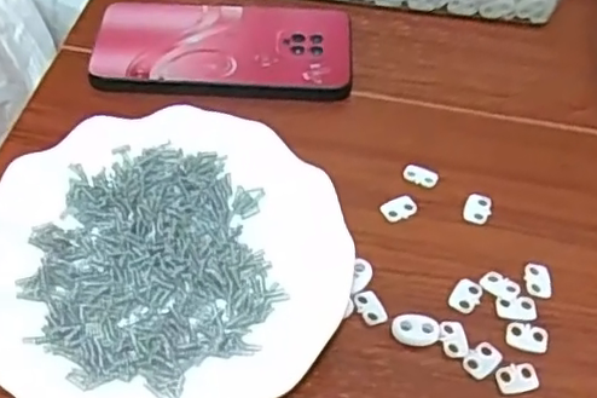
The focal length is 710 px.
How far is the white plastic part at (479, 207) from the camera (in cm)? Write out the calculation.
Edges: (477, 193), (477, 225)
Physical size parallel to the image plane ≈ 1.7 cm
Apparent size = 225 - 193 = 32 px
Depth = focal length × physical size / apparent size = 710 × 1.7 / 32 = 37.7 cm
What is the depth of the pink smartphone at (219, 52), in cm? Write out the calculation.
Edges: (93, 45), (352, 56)
Physical size parallel to the image plane ≈ 17.0 cm
Apparent size = √((352 - 93)² + (56 - 45)²) = 259 px
Depth = focal length × physical size / apparent size = 710 × 17.0 / 259 = 46.6 cm
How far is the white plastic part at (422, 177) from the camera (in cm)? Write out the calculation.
Edges: (403, 169), (437, 183)
Physical size parallel to the image plane ≈ 2.1 cm
Apparent size = √((437 - 403)² + (183 - 169)²) = 37 px
Depth = focal length × physical size / apparent size = 710 × 2.1 / 37 = 40.3 cm
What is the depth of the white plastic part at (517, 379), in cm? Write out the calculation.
Edges: (495, 379), (539, 379)
Physical size parallel to the image plane ≈ 2.0 cm
Apparent size = 539 - 495 = 44 px
Depth = focal length × physical size / apparent size = 710 × 2.0 / 44 = 32.3 cm
